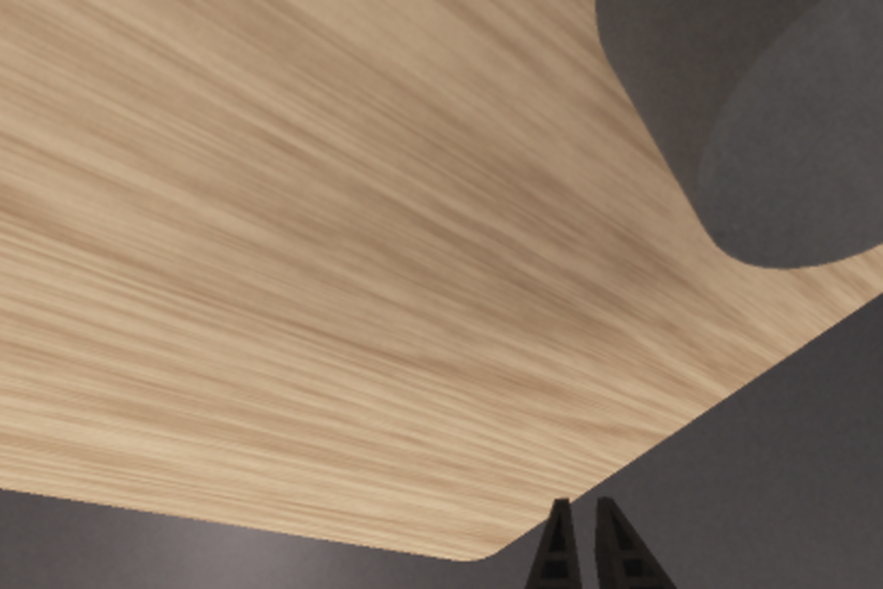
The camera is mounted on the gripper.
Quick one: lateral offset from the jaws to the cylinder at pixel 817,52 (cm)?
1.4 cm to the right, roughly.
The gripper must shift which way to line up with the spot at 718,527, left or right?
Right, that's it.
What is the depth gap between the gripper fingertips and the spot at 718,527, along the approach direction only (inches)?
4.3 in ahead.
